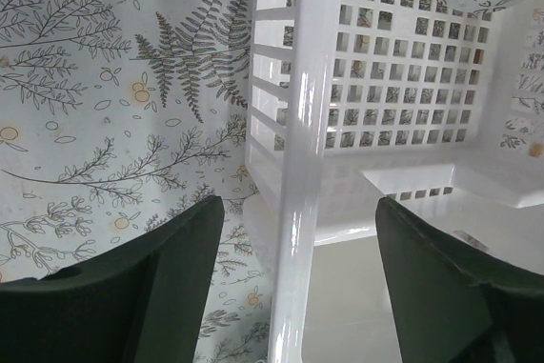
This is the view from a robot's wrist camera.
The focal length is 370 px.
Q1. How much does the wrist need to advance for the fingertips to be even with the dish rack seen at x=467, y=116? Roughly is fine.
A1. Approximately 0.19 m.

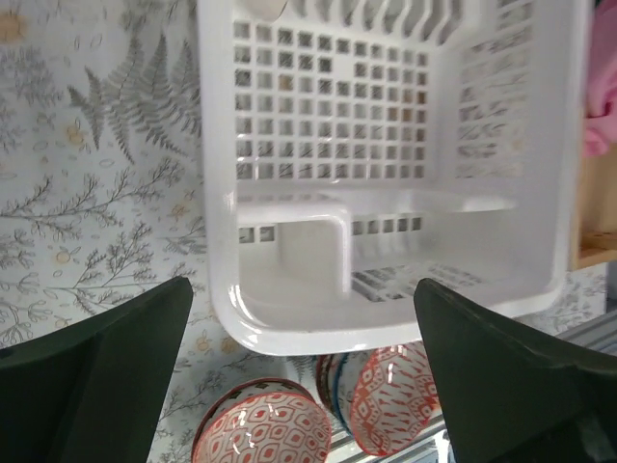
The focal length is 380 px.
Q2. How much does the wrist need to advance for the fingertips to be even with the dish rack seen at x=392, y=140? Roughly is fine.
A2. Approximately 0.26 m.

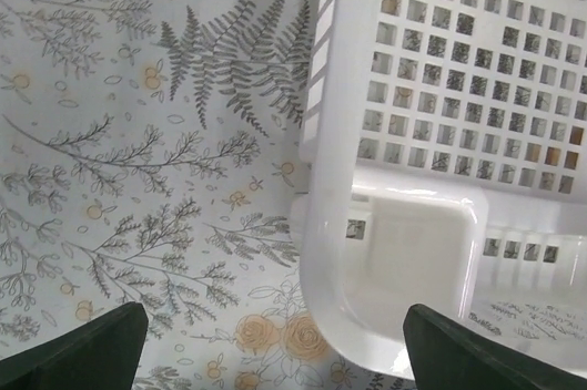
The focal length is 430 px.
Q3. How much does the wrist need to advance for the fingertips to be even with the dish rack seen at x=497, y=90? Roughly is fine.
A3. Approximately 0.23 m.

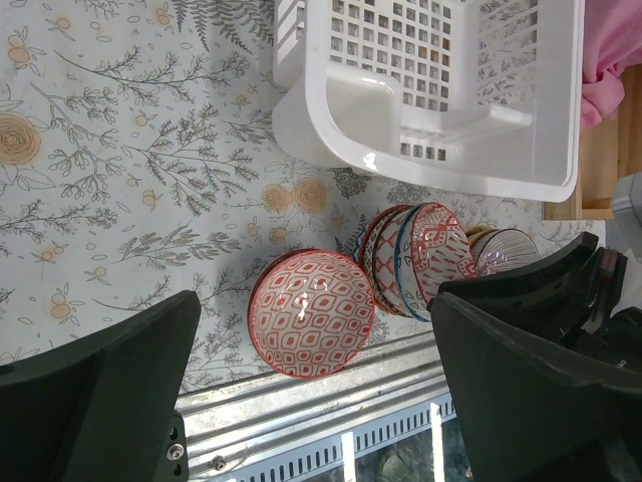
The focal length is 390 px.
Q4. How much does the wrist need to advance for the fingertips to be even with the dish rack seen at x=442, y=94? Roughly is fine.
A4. Approximately 0.39 m.

